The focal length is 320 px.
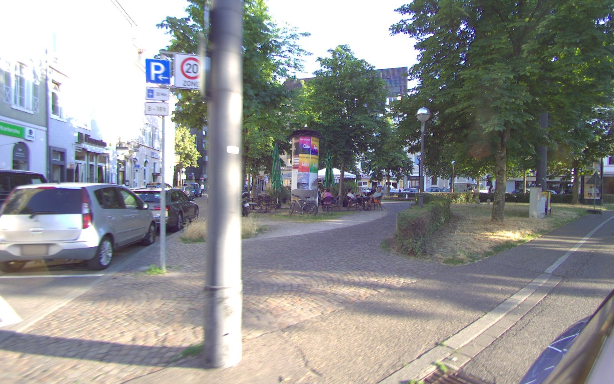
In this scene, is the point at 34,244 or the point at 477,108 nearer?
the point at 34,244

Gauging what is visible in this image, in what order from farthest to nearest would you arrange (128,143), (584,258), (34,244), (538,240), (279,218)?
(128,143)
(279,218)
(538,240)
(584,258)
(34,244)

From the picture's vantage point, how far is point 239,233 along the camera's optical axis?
8.74m

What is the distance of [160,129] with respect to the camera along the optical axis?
130ft

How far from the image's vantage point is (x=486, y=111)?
34.0ft

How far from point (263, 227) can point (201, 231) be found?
2.17 m

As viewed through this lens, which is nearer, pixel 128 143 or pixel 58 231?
pixel 58 231

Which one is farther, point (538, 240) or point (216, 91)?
point (538, 240)

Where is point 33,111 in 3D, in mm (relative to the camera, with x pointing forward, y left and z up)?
(17836, 15123, 4154)

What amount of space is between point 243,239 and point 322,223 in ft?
13.4

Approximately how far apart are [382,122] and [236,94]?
744 inches

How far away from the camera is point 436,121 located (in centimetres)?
1450

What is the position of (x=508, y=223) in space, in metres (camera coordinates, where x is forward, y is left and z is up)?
(11.01, -7.13, -1.18)

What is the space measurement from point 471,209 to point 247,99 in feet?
56.1

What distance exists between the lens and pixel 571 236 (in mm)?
9481

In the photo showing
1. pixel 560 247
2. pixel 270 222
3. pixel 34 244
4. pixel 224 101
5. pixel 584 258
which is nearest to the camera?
pixel 224 101

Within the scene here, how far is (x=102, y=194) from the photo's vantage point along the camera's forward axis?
21.1ft

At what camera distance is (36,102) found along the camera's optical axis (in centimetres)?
1809

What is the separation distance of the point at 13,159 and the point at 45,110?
3879 mm

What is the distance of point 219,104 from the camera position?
2.67 metres

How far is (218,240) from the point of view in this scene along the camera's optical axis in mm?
7951

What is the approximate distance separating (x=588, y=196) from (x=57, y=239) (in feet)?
117

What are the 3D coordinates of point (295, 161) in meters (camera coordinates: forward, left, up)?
(15.73, 0.35, 1.27)
